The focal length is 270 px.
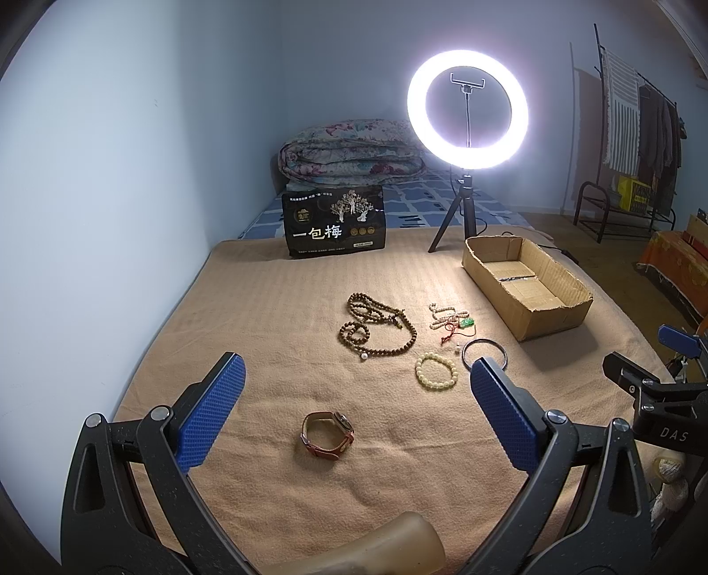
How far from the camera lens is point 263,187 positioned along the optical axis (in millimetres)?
1062

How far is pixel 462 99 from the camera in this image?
1.399ft

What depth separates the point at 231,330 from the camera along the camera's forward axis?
0.426m

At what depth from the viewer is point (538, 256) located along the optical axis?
48.8 cm

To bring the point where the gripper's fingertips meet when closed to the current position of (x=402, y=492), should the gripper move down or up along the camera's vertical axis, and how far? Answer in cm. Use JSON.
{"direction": "down", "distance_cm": 17.8}

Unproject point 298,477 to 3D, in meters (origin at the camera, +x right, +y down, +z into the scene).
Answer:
(-0.060, 0.208, 0.227)

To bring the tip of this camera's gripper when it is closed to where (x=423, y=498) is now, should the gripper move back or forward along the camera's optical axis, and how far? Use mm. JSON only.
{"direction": "forward", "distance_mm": 68}

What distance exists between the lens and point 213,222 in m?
0.674

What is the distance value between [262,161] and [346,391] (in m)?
1.045

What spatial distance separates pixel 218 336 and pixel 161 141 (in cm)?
42.8

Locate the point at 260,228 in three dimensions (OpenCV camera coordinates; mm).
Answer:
(-320, -174, 876)

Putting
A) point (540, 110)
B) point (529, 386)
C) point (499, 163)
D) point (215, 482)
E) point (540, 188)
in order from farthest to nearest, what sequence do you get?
1. point (540, 188)
2. point (540, 110)
3. point (499, 163)
4. point (529, 386)
5. point (215, 482)

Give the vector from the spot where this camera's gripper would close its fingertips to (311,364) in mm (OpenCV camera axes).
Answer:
(-60, 83, 232)

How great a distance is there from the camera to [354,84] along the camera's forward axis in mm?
1332

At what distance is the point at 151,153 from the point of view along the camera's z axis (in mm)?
393

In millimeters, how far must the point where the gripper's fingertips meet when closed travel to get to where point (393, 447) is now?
199

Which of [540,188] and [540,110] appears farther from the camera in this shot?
[540,188]

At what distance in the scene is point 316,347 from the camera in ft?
1.277

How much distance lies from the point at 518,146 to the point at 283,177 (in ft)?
3.913

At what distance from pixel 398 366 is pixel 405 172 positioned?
3.599 feet

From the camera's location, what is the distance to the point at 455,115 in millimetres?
449

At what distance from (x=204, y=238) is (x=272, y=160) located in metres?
0.730

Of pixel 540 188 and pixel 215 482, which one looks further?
pixel 540 188

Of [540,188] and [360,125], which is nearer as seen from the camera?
[360,125]

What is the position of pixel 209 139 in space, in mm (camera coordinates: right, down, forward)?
(-410, -395, 615)

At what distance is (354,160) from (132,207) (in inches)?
40.01

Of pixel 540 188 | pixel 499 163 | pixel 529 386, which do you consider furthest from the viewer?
pixel 540 188
